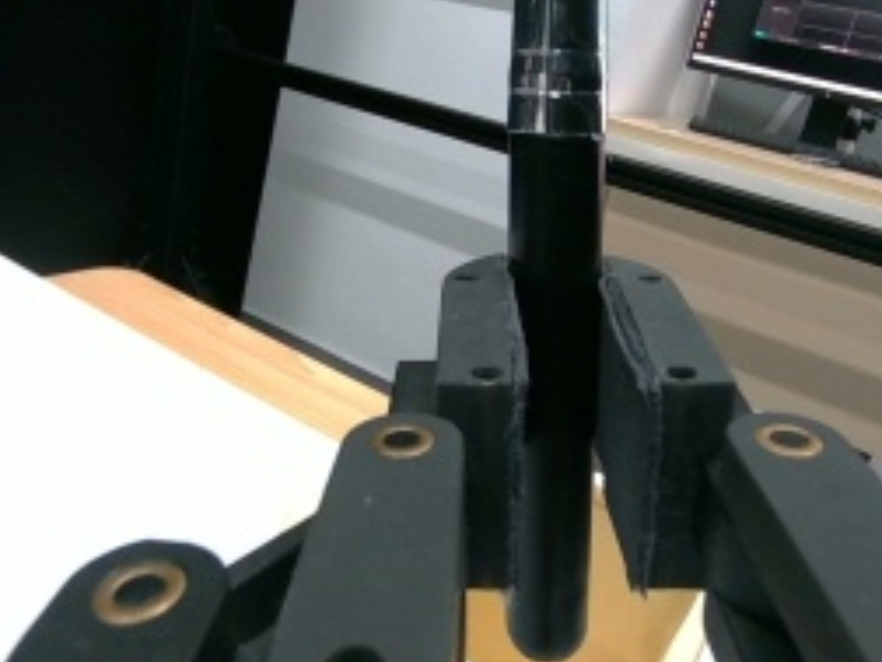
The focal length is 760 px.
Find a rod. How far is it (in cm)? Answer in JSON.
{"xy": [554, 127], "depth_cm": 9.5}
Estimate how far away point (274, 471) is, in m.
0.353
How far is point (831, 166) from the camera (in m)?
1.374
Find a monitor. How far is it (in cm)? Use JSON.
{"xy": [873, 8], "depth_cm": 147.7}
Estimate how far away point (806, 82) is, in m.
1.553
